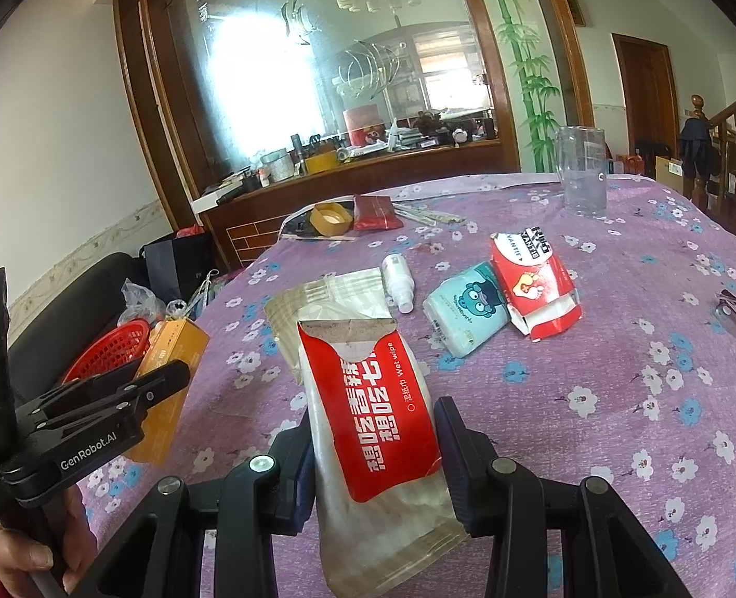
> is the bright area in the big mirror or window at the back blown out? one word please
yes
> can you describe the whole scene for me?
a gripper holds a red and pale packet over a table with a purple floral cloth, with a second gripper at the left holding an orange box. there are other packets, a small white bottle, a roll of tape and a clear container on the cloth. behind it is a wood-framed glass or mirror panel with a cluttered ledge, plus a painted bamboo design and a wooden door.
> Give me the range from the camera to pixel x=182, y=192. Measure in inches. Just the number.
54.0
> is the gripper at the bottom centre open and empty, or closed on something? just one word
closed
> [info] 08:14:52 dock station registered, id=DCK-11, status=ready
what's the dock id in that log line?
it's DCK-11
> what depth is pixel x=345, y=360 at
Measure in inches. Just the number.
4.4
